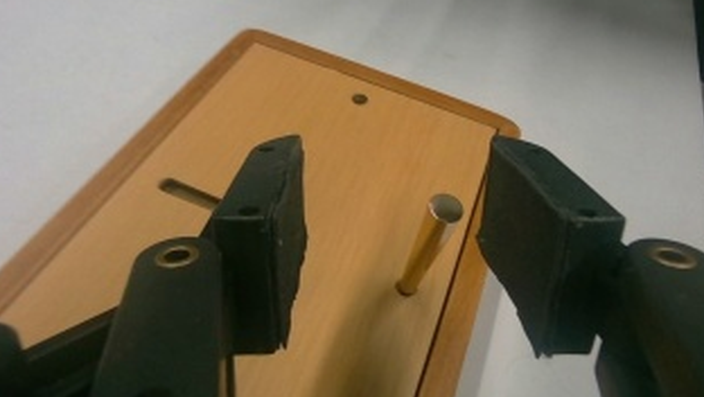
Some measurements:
Query: For my depth test, please say which of the spot at (556, 265) and the spot at (28, 127) is the farther object.
Result: The spot at (28, 127), I'd say.
Query: Could you estimate how far the spot at (585, 373) is from the camera? Give it in centimeters.
Result: Estimated at 15.2 centimeters.
Query: Between the spot at (574, 343) and the spot at (691, 210), what's closest to the camera?
Result: The spot at (574, 343) sits closer.
Query: Find the depth of the spot at (150, 152). Give it in centimeters.
Result: Around 17.8 centimeters.
Query: How far away does the spot at (531, 174) sit from the point where this was shot? Give it in centimeters.
Result: Looks like 9.0 centimeters.
Query: I want to know how far the spot at (28, 127) is from the spot at (585, 373). Give it in centimeters.
Result: Estimated: 21.7 centimeters.
Query: Checking: how far is the spot at (691, 210) from the spot at (574, 343)? Give it in centimeters.
Result: Around 15.8 centimeters, point to point.
